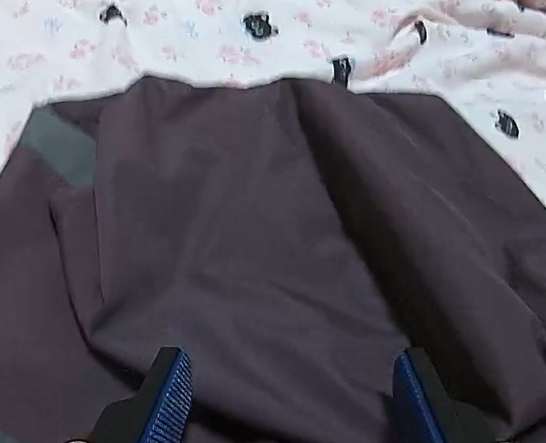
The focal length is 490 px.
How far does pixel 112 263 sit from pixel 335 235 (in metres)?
0.081

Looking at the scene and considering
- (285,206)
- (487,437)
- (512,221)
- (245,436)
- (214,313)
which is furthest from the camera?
(512,221)

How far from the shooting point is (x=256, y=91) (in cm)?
23.8

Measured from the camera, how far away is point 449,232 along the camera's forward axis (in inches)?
6.15

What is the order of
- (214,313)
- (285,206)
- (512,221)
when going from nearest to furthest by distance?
(214,313), (285,206), (512,221)

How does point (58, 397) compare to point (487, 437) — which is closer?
point (487, 437)

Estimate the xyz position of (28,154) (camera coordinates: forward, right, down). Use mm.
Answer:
(193, -107, -30)

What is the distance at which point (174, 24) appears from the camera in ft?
1.199

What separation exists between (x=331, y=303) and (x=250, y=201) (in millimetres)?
53

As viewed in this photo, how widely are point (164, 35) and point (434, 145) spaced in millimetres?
227

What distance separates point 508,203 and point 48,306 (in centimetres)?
20.7

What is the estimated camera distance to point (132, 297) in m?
0.146

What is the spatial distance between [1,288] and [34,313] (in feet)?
0.053

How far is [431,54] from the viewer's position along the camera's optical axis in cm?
42.7

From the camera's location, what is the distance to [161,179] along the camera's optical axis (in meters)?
0.180

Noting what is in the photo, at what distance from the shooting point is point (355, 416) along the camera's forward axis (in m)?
0.126

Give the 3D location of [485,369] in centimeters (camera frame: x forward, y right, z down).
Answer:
(12.3, 6.0, 4.1)

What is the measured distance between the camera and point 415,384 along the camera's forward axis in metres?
0.100

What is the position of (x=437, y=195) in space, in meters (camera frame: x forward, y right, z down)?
(0.175, 0.062, -0.010)

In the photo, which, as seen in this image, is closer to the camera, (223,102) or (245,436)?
(245,436)

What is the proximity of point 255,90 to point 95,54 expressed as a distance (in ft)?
0.499

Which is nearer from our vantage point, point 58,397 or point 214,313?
point 58,397

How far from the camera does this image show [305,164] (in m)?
0.206
